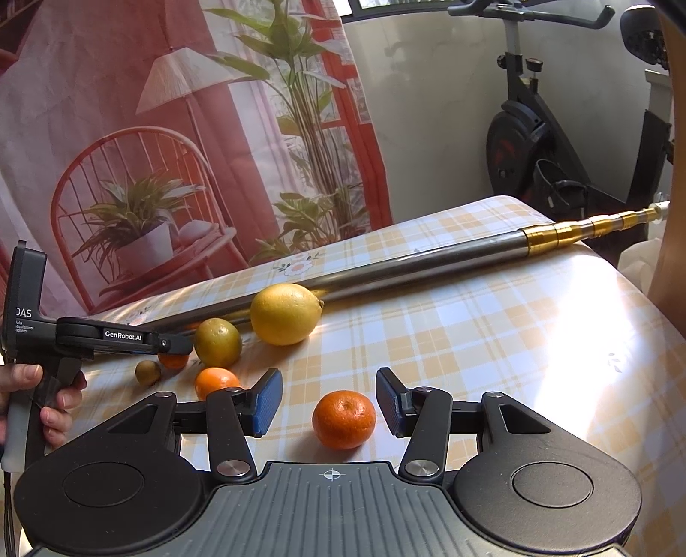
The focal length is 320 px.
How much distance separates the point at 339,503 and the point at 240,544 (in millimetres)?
19

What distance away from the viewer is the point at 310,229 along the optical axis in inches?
34.52

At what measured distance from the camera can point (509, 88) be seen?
0.756 m

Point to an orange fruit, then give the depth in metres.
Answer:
(174, 361), 0.296 metres

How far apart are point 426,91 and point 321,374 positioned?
1.261 m

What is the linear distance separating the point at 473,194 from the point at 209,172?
1.096 metres

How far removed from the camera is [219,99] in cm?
60.6

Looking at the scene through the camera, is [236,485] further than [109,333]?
No

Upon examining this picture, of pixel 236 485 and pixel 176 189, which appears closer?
pixel 236 485

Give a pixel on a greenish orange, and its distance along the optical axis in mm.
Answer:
(218, 343), 275 mm

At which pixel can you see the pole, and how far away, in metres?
(429, 265), 0.293 metres

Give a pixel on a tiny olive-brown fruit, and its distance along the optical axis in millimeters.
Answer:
(148, 372), 292 millimeters

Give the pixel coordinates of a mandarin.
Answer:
[344,419]

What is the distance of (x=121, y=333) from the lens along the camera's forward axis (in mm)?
213

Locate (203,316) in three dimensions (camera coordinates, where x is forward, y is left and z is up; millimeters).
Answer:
(331, 138, -19)

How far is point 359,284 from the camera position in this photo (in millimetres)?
305

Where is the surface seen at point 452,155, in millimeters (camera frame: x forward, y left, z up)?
(1179, -516, 606)

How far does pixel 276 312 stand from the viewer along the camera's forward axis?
265mm

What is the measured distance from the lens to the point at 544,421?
0.065 meters

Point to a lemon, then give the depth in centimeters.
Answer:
(286,314), 26.4 centimeters

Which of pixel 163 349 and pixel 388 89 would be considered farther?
pixel 388 89

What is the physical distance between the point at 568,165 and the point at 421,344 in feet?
2.646

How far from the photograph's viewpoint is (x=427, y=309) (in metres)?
0.275
